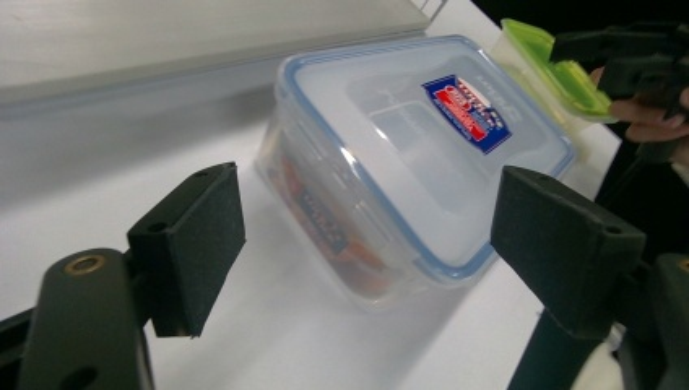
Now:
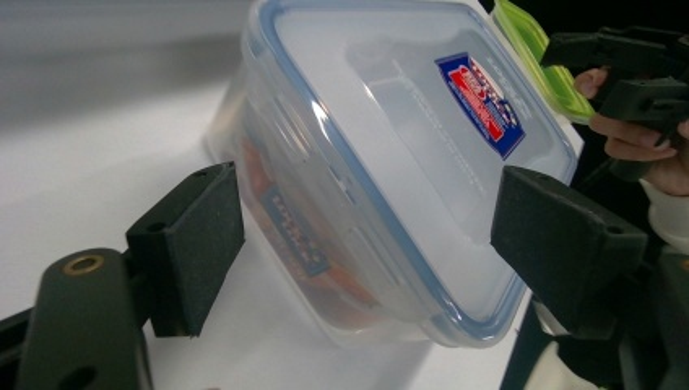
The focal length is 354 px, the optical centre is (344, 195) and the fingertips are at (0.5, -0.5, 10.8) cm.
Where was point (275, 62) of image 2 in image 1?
[296, 101]
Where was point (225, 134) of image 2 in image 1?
[269, 155]
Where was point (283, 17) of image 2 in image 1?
[301, 70]
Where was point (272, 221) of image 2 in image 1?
[306, 215]
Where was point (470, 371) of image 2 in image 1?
[496, 320]
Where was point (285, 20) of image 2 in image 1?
[302, 72]
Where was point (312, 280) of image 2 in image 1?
[338, 257]
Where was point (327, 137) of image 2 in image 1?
[333, 146]
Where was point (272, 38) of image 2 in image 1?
[293, 86]
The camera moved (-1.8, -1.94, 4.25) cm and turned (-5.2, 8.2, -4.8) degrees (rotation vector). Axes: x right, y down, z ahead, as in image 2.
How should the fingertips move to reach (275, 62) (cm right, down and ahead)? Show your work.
Same point in image 1: (296, 101)
Lens distortion: small
Corrected for the turn = (296, 101) rotated by (5.2, -8.2, 4.8) degrees = (251, 56)
Disparity in x = 251 - 275 = -24 px
Pixels from centre = 251 - 344 = -93 px
Depth = (focal length · move right - pixels from centre · move ahead) / disparity = (354 · (-1.8) - (-93) · 4.25) / (-24) = (-637.2 - (-395.25)) / (-24) = -241.95 / (-24) = 10.1 cm
Right of the camera = (x - centre x) · depth / focal length = (275 - 344) · 10.1 / 354 = -2.0 cm
Down from the camera = (y - centre y) · depth / focal length = (62 - 195) · 10.1 / 354 = -3.8 cm
From the fingertips = (right, down, depth) - fingertips = (-2.0, -3.8, 10.1) - (0.5, -0.5, 10.8) = (-2.5, -3.3, -0.7) cm
Between the fingers? no
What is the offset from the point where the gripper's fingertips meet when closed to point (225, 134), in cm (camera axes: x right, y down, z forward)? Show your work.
Same point in image 1: (269, 155)
Lens distortion: small
Corrected for the turn = (269, 155) rotated by (5.2, -8.2, 4.8) degrees = (218, 111)
Disparity in y = 111 - 134 = -23 px
Pixels from centre = 111 - 195 = -84 px
Depth = (focal length · move down - pixels from centre · move ahead) / disparity = (354 · (-1.94) - (-84) · 4.25) / (-23) = (-686.76 - (-357)) / (-23) = -329.76 / (-23) = 14.3 cm
Right of the camera = (x - centre x) · depth / focal length = (225 - 344) · 14.3 / 354 = -4.8 cm
Down from the camera = (y - centre y) · depth / focal length = (134 - 195) · 14.3 / 354 = -2.5 cm
From the fingertips = (right, down, depth) - fingertips = (-4.8, -2.5, 14.3) - (0.5, -0.5, 10.8) = (-5.3, -2.0, 3.5) cm
Between the fingers? no
